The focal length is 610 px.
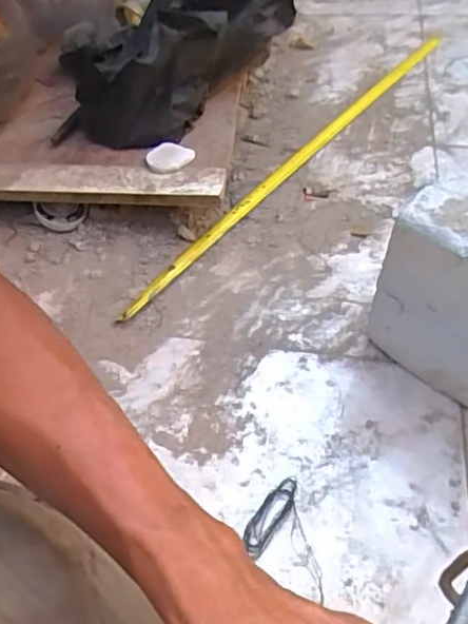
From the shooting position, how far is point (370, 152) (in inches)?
37.06

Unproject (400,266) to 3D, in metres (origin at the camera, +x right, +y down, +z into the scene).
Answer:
(0.153, -0.043, 0.595)

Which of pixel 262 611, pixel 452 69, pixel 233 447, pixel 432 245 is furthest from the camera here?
pixel 452 69

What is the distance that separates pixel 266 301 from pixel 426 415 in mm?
219

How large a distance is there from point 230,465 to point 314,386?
13.1cm

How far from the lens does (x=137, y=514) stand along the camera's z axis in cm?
28.2

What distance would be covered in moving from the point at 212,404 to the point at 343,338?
6.79 inches

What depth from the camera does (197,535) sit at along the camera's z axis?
28.6 cm

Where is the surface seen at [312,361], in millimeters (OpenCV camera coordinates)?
(85, 55, 696)

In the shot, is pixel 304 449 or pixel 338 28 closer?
pixel 304 449

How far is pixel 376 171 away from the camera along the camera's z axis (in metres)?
0.913

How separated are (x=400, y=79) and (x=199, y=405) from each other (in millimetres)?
719

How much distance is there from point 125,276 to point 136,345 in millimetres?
106

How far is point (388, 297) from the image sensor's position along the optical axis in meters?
0.638

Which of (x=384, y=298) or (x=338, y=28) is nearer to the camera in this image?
(x=384, y=298)

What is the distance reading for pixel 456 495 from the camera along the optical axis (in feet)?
1.985

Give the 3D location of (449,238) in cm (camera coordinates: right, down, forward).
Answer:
(17.7, -6.1, 53.5)

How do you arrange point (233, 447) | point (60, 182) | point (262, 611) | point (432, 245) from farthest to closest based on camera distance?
1. point (60, 182)
2. point (233, 447)
3. point (432, 245)
4. point (262, 611)

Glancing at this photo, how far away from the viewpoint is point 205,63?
75.8 cm

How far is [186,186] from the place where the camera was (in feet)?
2.483

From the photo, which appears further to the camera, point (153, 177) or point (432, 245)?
point (153, 177)

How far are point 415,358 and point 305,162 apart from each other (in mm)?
373

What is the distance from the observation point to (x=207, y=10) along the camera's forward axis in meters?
0.757
